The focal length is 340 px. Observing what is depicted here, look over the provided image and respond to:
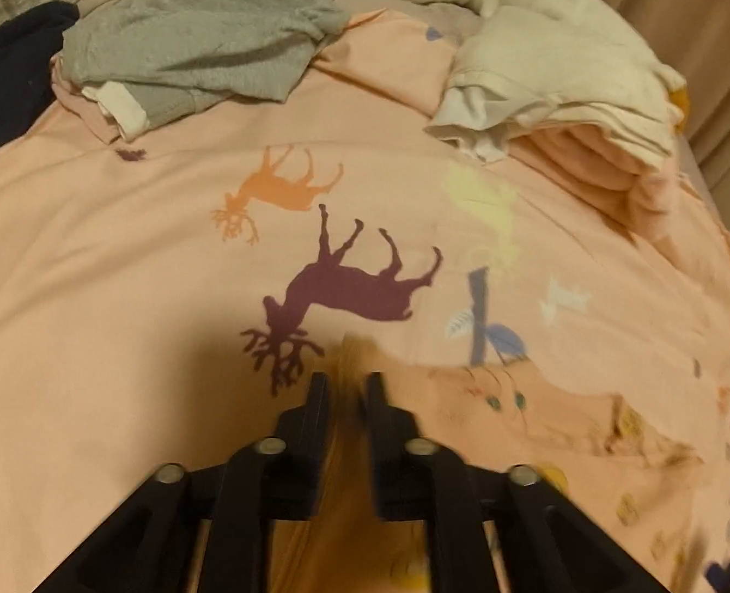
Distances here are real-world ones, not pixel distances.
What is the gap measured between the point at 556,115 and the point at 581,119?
0.024 m

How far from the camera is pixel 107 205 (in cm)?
15.9

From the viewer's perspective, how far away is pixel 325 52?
0.273 metres

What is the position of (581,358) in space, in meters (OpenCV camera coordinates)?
(0.156, 0.044, 0.204)

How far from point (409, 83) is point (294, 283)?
0.240 m

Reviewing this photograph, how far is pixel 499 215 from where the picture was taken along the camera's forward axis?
0.237m

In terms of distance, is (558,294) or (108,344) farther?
(558,294)

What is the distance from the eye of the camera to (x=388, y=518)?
6.4 centimetres

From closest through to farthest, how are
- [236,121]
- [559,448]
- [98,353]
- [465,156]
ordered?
[98,353] < [559,448] < [236,121] < [465,156]

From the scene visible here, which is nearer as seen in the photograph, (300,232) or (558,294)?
(300,232)

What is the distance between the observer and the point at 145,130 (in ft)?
0.631

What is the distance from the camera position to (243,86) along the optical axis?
229mm

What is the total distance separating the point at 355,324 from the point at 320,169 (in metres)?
0.104

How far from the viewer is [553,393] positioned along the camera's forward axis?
0.185m

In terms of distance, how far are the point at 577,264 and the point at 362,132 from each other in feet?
0.685

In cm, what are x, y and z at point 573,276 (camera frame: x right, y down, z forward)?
(17.1, -1.7, 23.7)

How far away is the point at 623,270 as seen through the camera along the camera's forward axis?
25.9 cm

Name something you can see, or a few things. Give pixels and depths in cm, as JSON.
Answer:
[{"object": "small garment", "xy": [534, 414], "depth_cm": 17.4}, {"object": "pink bedspread", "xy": [82, 278], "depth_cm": 13.7}]
